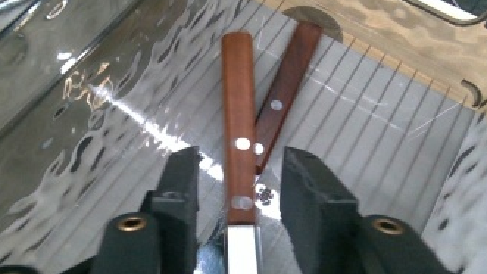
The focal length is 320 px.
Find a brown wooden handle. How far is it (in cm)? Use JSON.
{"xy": [237, 80], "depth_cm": 15.9}
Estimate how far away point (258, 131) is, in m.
0.168
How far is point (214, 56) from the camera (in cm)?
18.8
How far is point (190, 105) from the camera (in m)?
0.177
